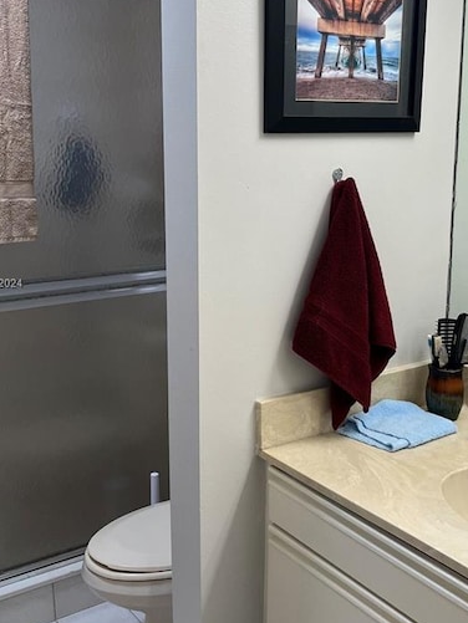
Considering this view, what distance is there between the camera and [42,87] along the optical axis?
2.26 meters

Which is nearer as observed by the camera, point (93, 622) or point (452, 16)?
point (452, 16)

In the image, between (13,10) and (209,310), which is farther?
(13,10)

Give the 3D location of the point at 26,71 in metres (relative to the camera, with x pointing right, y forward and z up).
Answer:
(-0.57, 2.14, 0.66)

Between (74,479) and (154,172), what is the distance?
1.03 metres

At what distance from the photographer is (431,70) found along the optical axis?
5.88 ft

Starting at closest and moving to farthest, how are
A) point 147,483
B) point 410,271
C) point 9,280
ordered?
point 410,271
point 9,280
point 147,483

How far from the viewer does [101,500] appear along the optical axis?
2660 mm

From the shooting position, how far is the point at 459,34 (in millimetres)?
1817

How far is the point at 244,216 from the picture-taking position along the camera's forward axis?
158 centimetres

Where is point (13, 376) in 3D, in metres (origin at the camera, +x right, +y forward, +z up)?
(-0.67, 2.39, -0.19)

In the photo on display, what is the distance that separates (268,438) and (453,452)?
0.39 meters

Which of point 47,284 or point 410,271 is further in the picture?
point 47,284

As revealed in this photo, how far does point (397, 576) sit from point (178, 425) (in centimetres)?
57

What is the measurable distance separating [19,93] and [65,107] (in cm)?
20

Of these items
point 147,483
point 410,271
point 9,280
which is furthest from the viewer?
point 147,483

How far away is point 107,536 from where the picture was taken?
2249 mm

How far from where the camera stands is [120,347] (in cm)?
259

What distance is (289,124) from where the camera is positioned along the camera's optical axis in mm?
1581

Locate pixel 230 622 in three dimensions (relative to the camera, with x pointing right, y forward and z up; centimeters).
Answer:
(-1, 177, -69)

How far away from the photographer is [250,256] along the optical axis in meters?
1.61

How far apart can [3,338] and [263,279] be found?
1.04 metres

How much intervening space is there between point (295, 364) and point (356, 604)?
1.66ft
